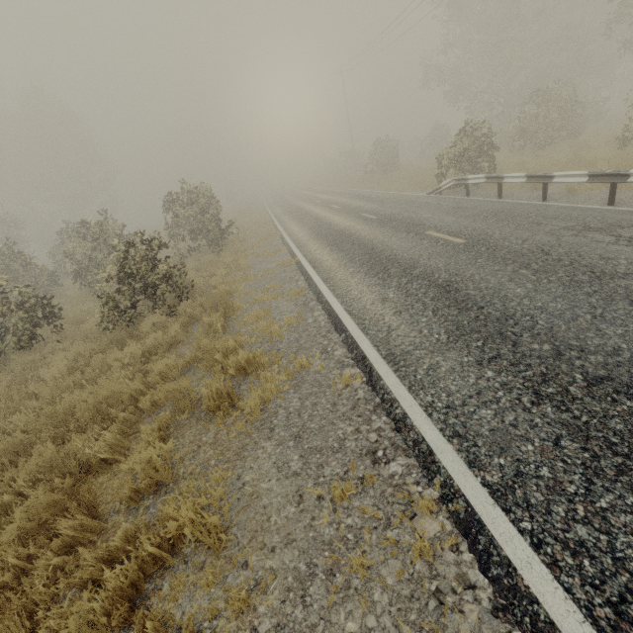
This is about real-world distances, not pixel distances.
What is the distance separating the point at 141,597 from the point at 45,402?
5.07m

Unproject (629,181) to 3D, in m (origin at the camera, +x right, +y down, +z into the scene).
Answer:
(7.36, -3.18, 7.45)

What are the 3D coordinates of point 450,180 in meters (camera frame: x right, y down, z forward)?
(5.90, -5.99, 13.95)

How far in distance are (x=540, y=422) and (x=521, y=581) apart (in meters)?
1.40

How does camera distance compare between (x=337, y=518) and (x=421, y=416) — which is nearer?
(x=337, y=518)

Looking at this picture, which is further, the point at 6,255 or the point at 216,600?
the point at 6,255

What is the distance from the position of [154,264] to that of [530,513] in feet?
30.4

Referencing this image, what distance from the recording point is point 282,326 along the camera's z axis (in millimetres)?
6758

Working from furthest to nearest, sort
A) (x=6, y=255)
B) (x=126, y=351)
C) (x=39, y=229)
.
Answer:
(x=39, y=229) > (x=6, y=255) > (x=126, y=351)

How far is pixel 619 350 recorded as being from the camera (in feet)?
11.4

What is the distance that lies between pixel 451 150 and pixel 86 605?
17.8 metres

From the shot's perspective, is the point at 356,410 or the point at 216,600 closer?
the point at 216,600

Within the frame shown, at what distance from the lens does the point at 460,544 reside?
2.46 metres

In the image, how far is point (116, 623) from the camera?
2.41 m

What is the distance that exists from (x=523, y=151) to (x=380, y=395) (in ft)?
78.0

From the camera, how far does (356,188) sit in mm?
28156

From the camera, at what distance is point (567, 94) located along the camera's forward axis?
17.5 metres

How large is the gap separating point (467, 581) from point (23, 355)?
35.9ft

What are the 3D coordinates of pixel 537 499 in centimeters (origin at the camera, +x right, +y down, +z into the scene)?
(172, 142, 246)

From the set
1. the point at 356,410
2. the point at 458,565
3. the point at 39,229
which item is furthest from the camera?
the point at 39,229

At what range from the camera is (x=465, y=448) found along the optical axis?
3.01m

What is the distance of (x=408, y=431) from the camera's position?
3.43 metres

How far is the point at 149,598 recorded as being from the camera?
2699 mm
